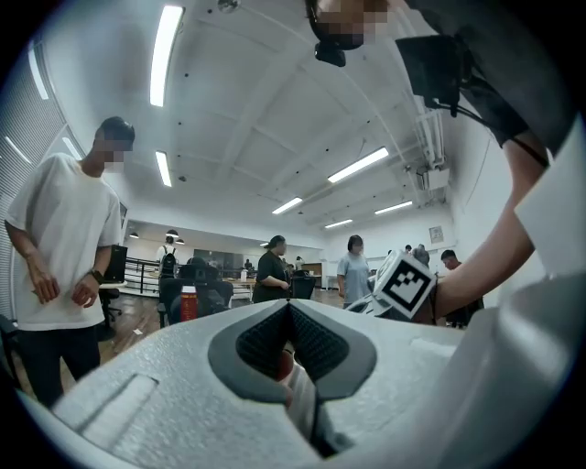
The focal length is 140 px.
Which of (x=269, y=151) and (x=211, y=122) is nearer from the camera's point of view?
(x=211, y=122)

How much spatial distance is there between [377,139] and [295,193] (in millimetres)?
3013

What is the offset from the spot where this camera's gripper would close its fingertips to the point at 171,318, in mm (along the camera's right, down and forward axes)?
(-846, 558, 599)

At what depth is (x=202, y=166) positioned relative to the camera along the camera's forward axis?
337.1cm

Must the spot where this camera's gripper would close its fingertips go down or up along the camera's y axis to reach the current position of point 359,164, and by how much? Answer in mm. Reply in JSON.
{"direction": "up", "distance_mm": 1267}

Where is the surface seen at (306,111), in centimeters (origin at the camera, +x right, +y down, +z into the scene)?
(31.4, -228.7, 210.4)

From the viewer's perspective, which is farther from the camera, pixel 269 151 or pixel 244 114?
pixel 269 151

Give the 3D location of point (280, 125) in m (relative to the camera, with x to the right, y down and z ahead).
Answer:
(-0.184, -2.201, 2.437)

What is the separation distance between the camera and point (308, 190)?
4578 mm

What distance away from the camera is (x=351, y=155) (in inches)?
116.12

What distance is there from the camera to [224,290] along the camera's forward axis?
1049 mm

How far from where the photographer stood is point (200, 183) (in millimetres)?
4069

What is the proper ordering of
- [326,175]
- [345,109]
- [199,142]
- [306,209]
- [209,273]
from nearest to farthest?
1. [209,273]
2. [345,109]
3. [199,142]
4. [326,175]
5. [306,209]

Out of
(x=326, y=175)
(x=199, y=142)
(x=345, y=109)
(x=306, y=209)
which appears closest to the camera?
(x=345, y=109)

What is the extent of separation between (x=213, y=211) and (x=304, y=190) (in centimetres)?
327.1

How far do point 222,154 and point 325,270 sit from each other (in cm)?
613.2

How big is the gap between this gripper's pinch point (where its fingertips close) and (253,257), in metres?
6.373

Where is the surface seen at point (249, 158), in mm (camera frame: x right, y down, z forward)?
(-1053, -1962, 3307)

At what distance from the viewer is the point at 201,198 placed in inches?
169.51

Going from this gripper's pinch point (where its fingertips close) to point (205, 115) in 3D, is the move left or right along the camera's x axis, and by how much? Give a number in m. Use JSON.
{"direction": "left", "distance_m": 1.655}

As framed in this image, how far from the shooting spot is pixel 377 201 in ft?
15.255

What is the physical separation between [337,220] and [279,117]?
4767 mm

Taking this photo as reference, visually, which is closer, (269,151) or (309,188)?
(269,151)

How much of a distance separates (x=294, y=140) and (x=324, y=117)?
844 mm

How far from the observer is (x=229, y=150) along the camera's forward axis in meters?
2.967

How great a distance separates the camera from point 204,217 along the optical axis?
4314 mm

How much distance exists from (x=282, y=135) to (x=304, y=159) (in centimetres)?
84.6
